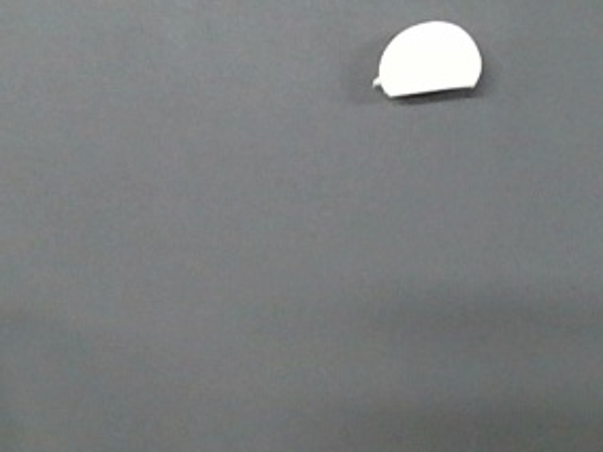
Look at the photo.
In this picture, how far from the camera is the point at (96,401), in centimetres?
Roughly 60.9 cm

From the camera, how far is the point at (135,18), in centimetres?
Roughly 56.4 cm

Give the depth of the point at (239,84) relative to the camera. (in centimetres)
Roughly 56.5 cm

